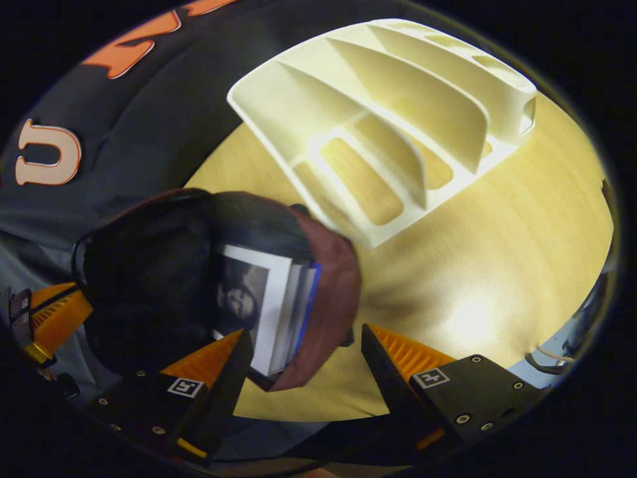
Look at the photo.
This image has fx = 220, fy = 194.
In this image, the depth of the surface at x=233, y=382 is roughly 7.9 centimetres.
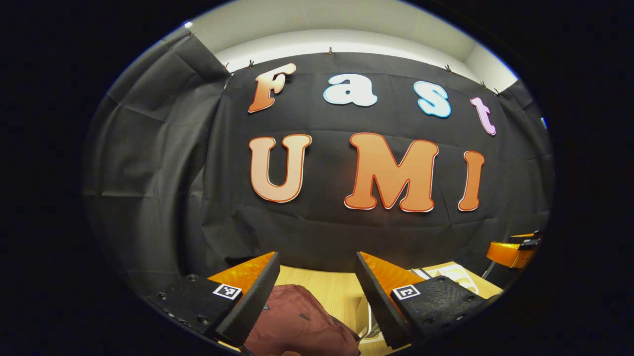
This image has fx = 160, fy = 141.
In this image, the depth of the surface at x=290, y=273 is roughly 59.5 centimetres.
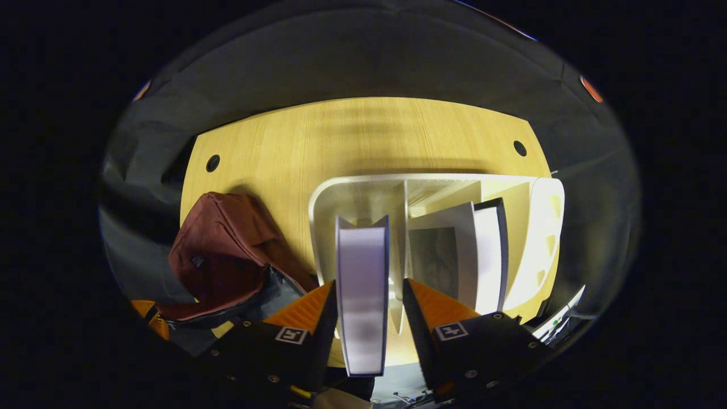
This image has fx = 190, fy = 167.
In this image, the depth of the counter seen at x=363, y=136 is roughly 36.3 centimetres.
